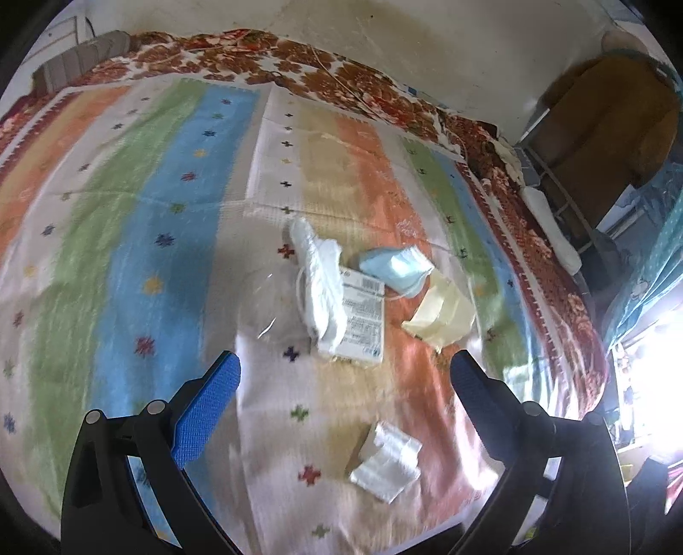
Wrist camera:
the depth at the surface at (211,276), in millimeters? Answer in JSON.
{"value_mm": 239}
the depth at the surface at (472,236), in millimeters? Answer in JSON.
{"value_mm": 518}
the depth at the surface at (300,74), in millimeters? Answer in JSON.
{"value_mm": 592}
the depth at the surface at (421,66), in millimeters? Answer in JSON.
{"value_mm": 720}
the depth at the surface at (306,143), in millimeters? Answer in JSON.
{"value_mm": 418}
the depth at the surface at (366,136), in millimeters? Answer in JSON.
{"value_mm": 541}
